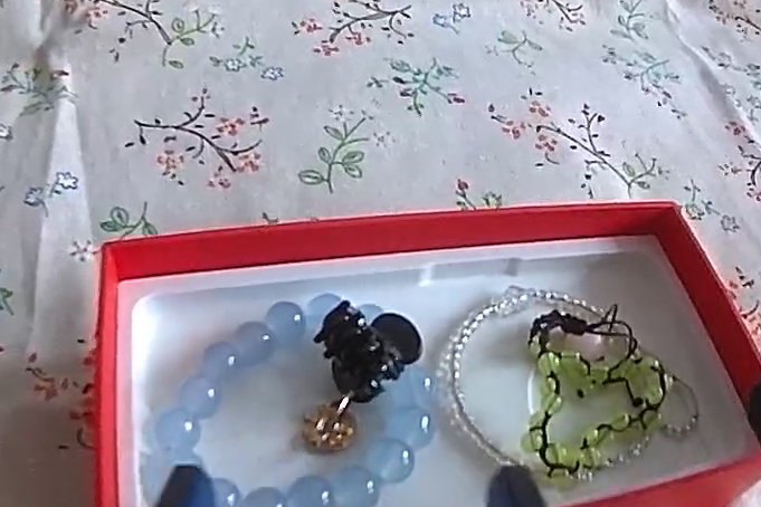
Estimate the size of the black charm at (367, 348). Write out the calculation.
Physical span: about 2.3 cm
Opposite edges: (332, 310), (395, 379)
Span in the image = sqrt((395 - 332)^2 + (379 - 310)^2) = 93 px
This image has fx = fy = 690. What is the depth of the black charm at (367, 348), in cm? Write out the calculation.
Depth = focal length * physical span / span in the image = 690 * 2.3 / 93 = 17.1 cm
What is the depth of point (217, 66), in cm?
29.3
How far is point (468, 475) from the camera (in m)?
0.170
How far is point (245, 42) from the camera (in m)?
0.302
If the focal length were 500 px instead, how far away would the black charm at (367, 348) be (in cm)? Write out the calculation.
Depth = focal length * physical span / span in the image = 500 * 2.3 / 93 = 12.4 cm
